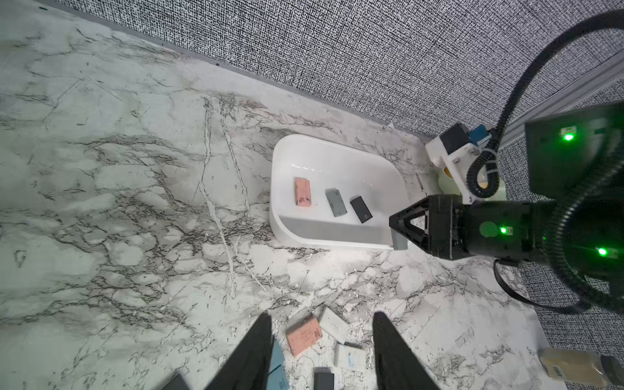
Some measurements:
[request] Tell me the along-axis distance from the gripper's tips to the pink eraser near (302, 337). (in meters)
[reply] ~0.109 m.
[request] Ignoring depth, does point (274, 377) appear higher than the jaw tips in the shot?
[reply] No.
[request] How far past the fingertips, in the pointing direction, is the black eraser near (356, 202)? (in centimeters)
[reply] ~29.1 cm.
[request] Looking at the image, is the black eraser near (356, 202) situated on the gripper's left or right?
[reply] Right.
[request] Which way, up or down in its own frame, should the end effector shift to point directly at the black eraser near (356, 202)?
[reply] Down.
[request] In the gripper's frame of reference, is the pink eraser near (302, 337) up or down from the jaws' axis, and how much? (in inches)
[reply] Down 7.2 in.
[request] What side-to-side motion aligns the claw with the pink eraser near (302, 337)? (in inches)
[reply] Left 0.8 in.
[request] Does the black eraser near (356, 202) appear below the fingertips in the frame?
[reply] No.
